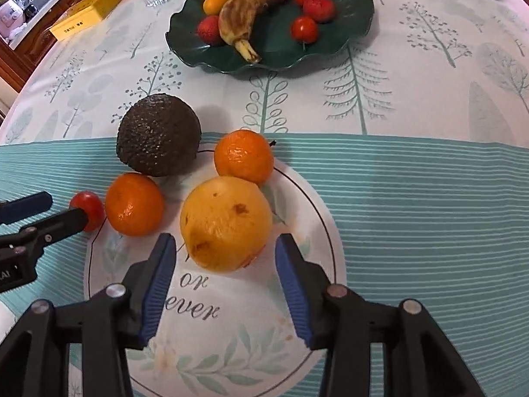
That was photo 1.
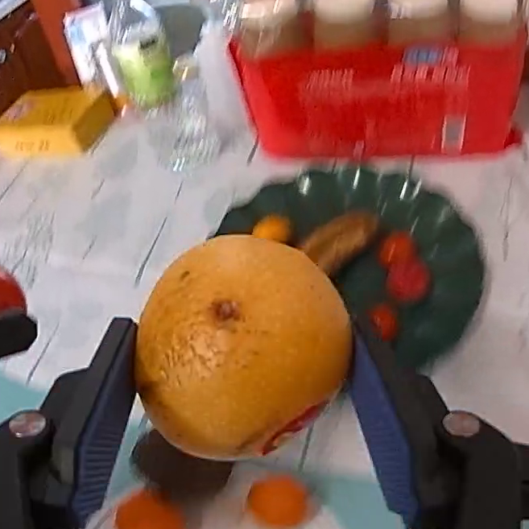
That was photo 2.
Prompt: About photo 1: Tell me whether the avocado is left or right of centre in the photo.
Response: left

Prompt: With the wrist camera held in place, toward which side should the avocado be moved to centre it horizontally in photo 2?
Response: right

